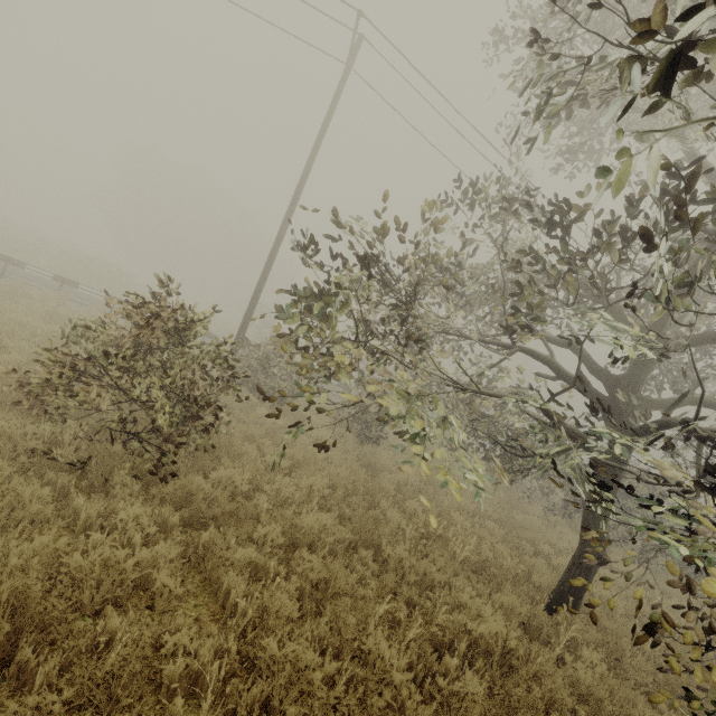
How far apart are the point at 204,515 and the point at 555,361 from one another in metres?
6.50

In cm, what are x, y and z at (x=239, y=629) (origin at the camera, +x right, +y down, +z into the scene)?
(-121, 278, 367)

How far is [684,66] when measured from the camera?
5.25 ft

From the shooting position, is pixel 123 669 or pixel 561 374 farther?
pixel 561 374

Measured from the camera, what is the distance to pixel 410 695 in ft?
12.8

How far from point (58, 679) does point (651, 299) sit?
5.74m

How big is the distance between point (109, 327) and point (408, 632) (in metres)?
5.84

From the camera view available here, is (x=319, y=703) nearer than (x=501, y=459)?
Yes

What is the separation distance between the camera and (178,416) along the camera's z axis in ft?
18.2

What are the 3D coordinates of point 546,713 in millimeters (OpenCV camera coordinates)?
(1899, 3577, 3605)

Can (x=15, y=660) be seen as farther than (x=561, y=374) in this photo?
No

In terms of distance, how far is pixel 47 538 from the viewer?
3.23 meters

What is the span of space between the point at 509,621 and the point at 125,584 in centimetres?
549

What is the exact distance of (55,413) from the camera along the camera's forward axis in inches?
243

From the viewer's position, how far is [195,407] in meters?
5.50

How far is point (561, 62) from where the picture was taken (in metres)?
5.45

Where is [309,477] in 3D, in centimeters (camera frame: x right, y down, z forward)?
(-98, 241, 723)

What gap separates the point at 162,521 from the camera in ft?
15.1

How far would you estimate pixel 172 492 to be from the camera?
5.07 meters

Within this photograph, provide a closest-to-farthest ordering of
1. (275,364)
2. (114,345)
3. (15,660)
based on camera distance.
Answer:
(15,660), (114,345), (275,364)

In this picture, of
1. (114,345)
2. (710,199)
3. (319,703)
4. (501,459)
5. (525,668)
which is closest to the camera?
(319,703)

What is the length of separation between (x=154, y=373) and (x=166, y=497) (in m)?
2.03
